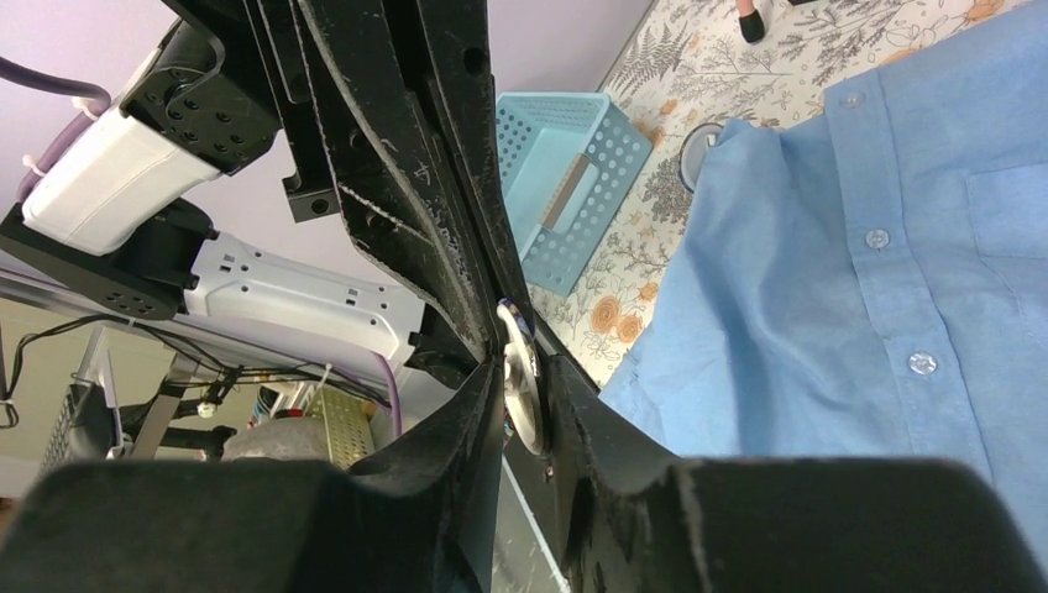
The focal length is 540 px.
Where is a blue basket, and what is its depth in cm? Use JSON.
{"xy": [576, 167], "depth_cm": 52.7}
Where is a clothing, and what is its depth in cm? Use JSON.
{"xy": [845, 336], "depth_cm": 28.9}
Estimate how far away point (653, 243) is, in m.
0.519
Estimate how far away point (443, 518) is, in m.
0.064
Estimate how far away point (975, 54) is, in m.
0.279
